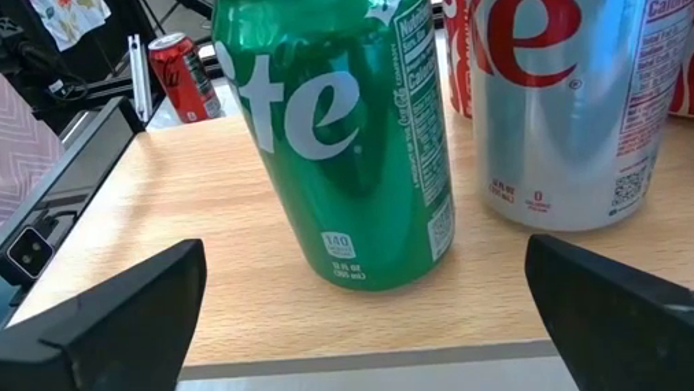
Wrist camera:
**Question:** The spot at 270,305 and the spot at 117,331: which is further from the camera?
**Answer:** the spot at 270,305

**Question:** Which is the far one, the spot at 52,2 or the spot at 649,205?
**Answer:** the spot at 52,2

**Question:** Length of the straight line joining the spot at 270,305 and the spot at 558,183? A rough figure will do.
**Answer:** 122 mm

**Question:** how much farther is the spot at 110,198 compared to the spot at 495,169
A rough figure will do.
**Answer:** 98 mm

